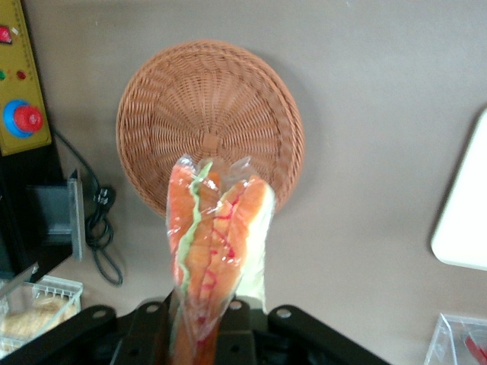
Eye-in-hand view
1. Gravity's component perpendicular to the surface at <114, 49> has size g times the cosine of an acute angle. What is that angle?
about 0°
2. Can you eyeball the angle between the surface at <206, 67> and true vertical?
about 40°
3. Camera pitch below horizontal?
about 69°
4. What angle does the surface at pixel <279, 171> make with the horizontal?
about 52°
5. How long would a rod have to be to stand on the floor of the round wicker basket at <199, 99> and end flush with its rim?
about 0.040 m
